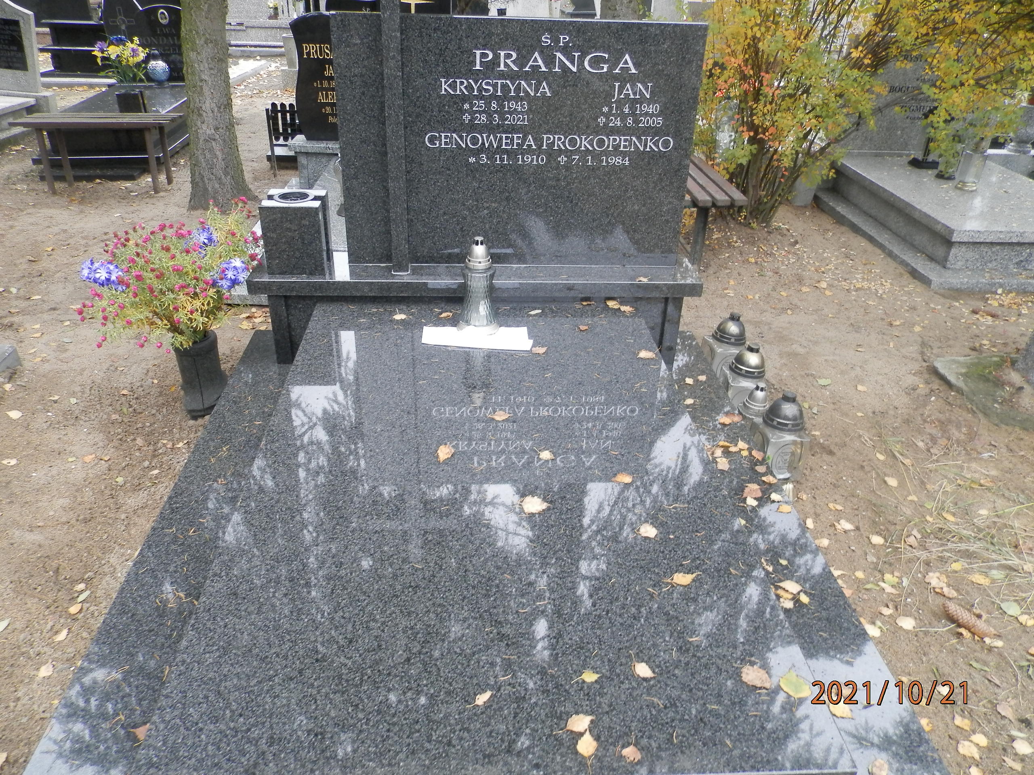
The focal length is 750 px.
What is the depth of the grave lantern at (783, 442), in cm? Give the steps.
Opposite edges: (773, 400), (797, 480)
Real size ~ 26.5 cm
Apparent size = sqrt((797 - 773)**2 + (480 - 400)**2) = 84 px
Distance from the camera = focal length * real size / apparent size = 750 * 26.5 / 84 = 236.6 cm
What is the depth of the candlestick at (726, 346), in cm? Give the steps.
Opposite edges: (736, 312), (721, 380)
Real size ~ 27.3 cm
Apparent size = sqrt((736 - 721)**2 + (380 - 312)**2) = 70 px
Distance from the camera = focal length * real size / apparent size = 750 * 27.3 / 70 = 292.5 cm
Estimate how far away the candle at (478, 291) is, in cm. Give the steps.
Opposite edges: (482, 236), (472, 330)
Real size ~ 29.5 cm
Apparent size = sqrt((482 - 472)**2 + (330 - 236)**2) = 95 px
Distance from the camera = focal length * real size / apparent size = 750 * 29.5 / 95 = 232.9 cm
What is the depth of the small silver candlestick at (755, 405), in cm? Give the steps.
Opposite edges: (766, 385), (742, 415)
Real size ~ 12.7 cm
Apparent size = sqrt((766 - 742)**2 + (415 - 385)**2) = 38 px
Distance from the camera = focal length * real size / apparent size = 750 * 12.7 / 38 = 250.7 cm
